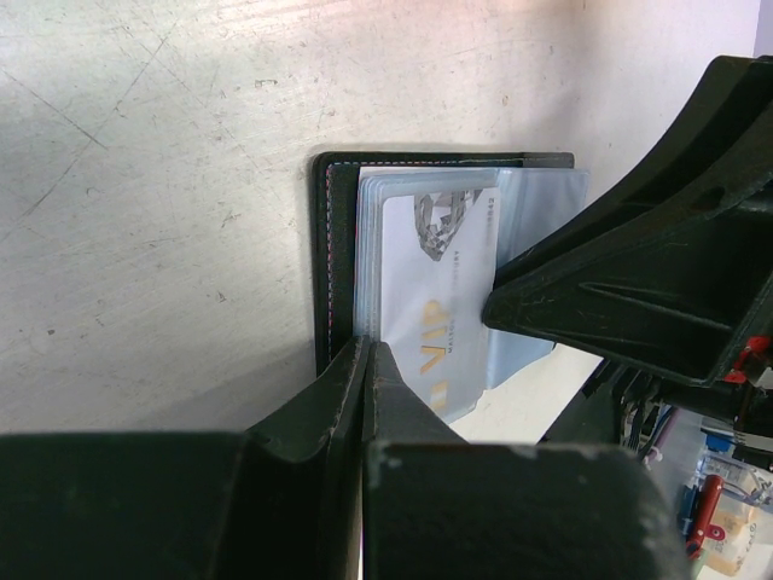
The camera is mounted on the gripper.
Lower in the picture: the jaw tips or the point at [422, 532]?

In the picture, the point at [422, 532] appears lower than the jaw tips.

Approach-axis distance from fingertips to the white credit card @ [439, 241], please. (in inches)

Around 1.3 inches to go.

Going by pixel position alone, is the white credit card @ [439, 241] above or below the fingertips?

The white credit card @ [439, 241] appears above the fingertips in the picture.

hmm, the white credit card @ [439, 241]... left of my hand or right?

Should be right.

